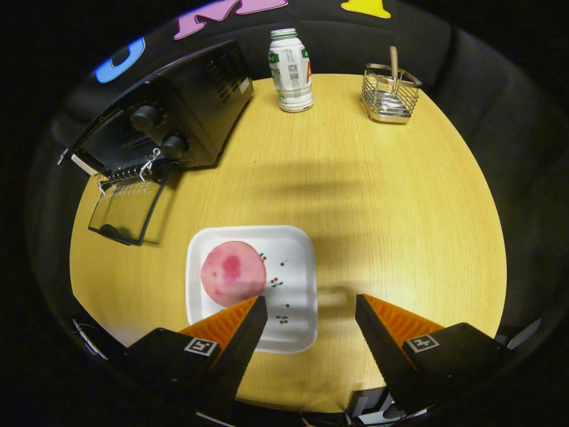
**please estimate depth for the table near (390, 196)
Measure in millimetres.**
Maybe 219mm.

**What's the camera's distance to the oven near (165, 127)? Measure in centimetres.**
Approximately 18.4cm.

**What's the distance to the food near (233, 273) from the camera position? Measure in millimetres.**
Roughly 221mm.

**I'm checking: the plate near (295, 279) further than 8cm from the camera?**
yes

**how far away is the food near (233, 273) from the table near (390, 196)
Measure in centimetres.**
About 22.5cm apart.

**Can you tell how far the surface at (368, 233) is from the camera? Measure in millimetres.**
Approximately 208mm.

